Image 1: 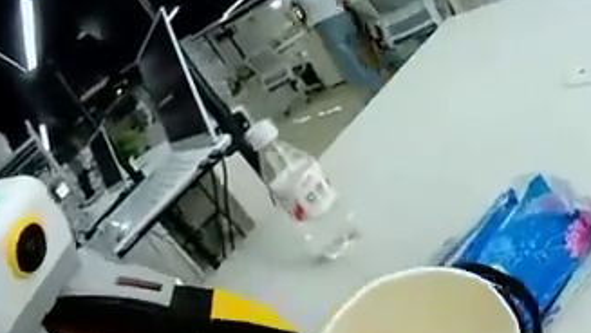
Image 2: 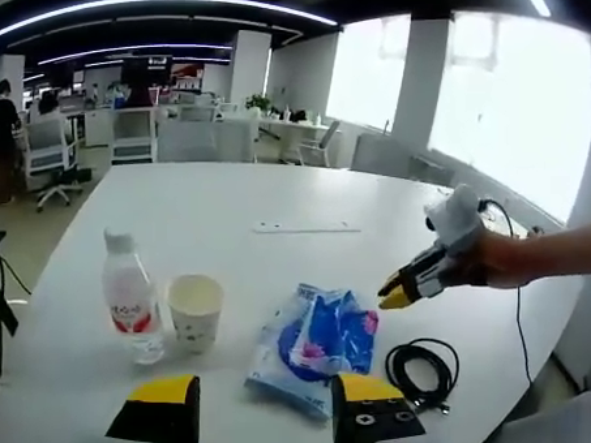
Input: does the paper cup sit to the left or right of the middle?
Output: left
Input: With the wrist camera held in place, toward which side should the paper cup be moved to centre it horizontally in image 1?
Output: left
